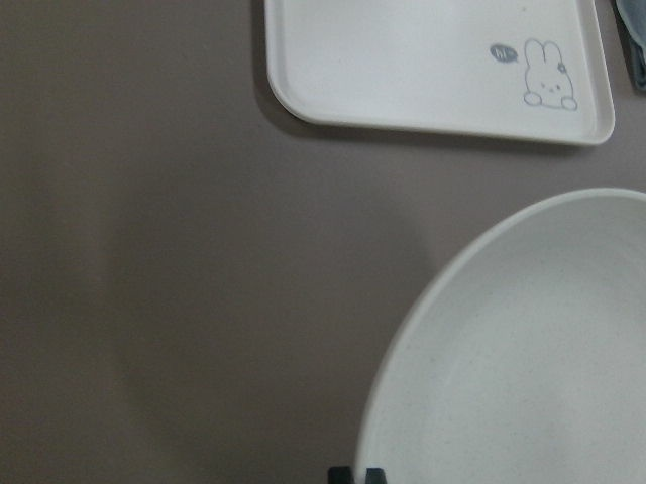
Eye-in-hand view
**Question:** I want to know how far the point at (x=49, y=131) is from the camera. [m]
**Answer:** 0.251 metres

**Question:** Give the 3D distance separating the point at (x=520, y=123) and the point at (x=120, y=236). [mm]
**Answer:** 305 millimetres

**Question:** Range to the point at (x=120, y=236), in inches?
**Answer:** 10.0 inches

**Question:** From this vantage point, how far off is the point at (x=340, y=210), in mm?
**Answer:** 305 millimetres

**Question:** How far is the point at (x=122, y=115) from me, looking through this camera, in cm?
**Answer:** 26.6 centimetres

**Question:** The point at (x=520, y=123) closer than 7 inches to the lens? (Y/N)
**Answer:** N

